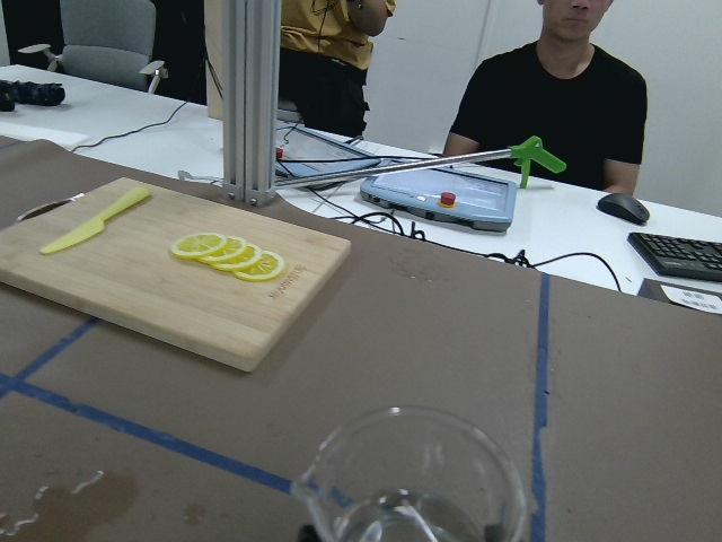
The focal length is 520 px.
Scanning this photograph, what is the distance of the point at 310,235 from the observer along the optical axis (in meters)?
0.62

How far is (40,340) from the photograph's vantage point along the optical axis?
0.44m

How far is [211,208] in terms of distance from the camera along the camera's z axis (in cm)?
65.0

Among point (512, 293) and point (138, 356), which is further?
point (512, 293)

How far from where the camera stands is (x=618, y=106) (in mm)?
1312

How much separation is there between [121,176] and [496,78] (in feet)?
3.38

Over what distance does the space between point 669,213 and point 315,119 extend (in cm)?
94.0

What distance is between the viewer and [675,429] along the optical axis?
1.451ft

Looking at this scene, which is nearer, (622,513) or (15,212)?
(622,513)

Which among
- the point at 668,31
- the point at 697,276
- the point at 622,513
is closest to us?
the point at 622,513

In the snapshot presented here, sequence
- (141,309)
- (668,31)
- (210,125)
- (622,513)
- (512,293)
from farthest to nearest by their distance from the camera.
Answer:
(668,31), (210,125), (512,293), (141,309), (622,513)

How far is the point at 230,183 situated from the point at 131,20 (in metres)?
2.19

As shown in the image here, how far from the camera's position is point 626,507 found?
37.0cm

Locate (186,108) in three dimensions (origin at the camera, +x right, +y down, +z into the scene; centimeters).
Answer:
(-47.6, -43.4, 141.4)

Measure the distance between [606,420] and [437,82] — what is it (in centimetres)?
221.1

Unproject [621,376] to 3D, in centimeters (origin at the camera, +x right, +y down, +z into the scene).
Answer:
(24.6, 10.2, 49.6)

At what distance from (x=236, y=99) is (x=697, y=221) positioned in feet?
3.39

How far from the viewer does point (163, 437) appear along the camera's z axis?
14.66 inches

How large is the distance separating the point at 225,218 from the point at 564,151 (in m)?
1.05

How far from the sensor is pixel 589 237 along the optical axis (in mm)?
1013

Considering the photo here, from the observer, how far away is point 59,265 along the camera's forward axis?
0.51 metres

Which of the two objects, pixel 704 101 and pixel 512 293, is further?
pixel 704 101

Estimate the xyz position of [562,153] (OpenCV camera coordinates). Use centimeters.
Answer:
(52.9, -30.7, 138.0)
